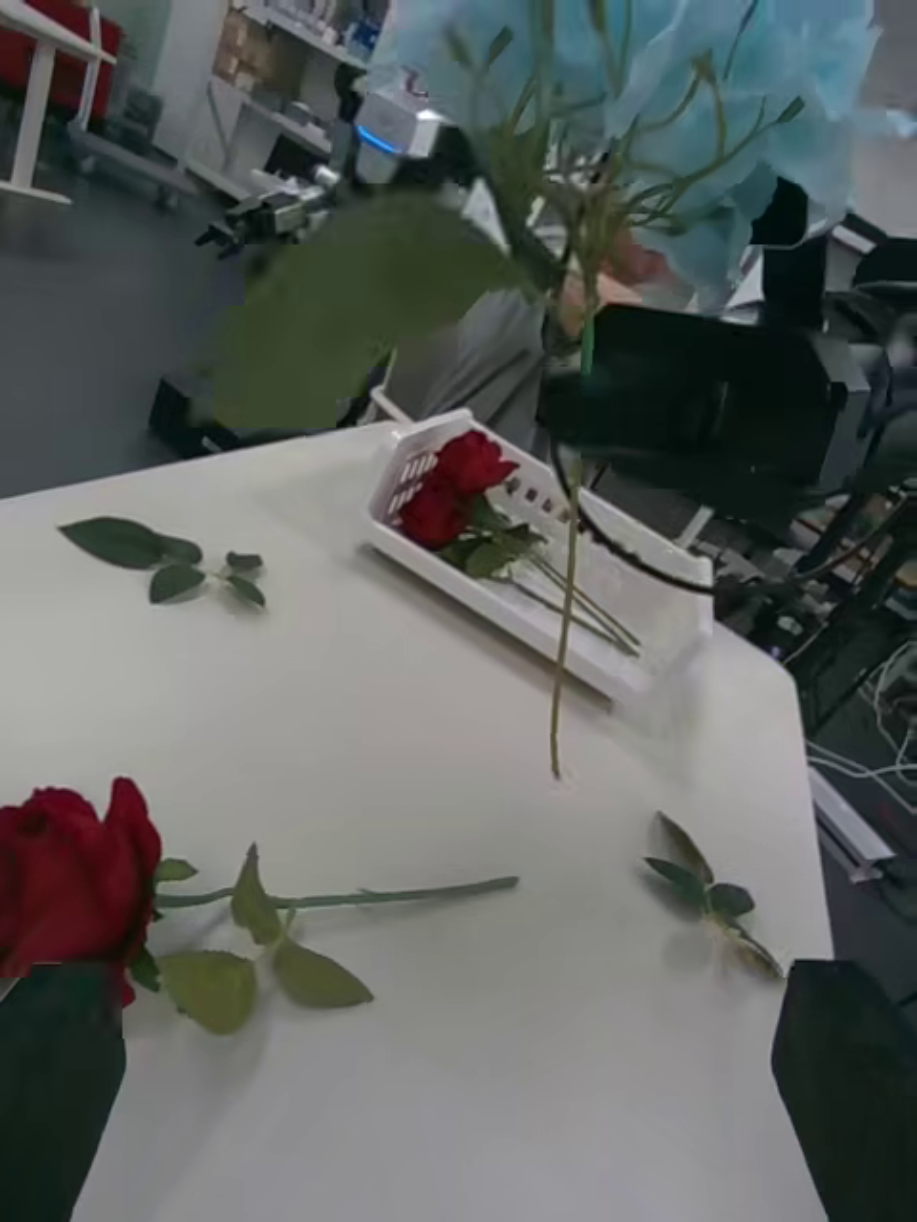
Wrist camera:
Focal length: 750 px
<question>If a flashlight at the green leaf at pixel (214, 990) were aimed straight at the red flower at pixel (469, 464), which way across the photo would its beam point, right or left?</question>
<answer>Right.</answer>
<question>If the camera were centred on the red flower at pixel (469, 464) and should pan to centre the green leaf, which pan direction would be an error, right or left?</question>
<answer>Right.</answer>
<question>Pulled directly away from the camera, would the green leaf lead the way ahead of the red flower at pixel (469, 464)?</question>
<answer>No.</answer>
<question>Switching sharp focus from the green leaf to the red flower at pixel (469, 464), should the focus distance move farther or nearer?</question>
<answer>Farther.</answer>
